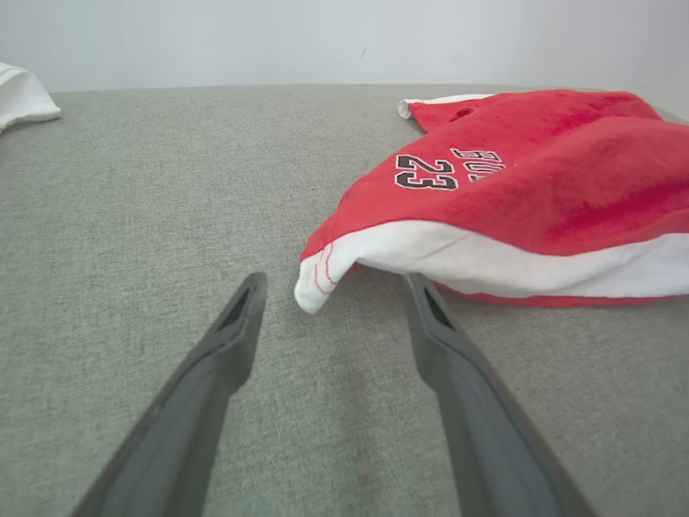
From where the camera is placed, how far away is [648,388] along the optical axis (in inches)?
6.20

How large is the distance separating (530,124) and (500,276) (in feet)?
0.402

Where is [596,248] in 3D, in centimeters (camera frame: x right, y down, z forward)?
(11.7, -0.5, 16.7)

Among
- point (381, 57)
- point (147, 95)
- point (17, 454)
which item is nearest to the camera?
point (17, 454)

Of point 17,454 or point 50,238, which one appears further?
point 50,238

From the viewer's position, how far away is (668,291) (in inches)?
7.04

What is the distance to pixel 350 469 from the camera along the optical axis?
0.117 meters

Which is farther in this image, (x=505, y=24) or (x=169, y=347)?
(x=505, y=24)

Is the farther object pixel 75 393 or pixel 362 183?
pixel 362 183

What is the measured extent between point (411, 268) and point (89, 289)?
5.21 inches

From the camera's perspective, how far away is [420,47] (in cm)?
57.0

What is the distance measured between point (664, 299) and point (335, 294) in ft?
0.571

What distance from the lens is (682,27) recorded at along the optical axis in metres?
0.733

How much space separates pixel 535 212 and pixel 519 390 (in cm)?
7.5

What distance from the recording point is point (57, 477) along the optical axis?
0.102 metres

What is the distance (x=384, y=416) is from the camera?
130mm

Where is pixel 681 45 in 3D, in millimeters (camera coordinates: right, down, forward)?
(758, -478, 765)

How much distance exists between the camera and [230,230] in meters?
0.174

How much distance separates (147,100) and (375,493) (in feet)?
1.058

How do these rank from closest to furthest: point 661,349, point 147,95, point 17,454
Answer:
point 17,454 < point 661,349 < point 147,95

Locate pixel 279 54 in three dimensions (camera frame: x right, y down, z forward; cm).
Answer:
(-9.6, -29.9, 50.0)

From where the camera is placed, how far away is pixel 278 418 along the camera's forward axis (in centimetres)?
12.3

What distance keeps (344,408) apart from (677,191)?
20.2cm
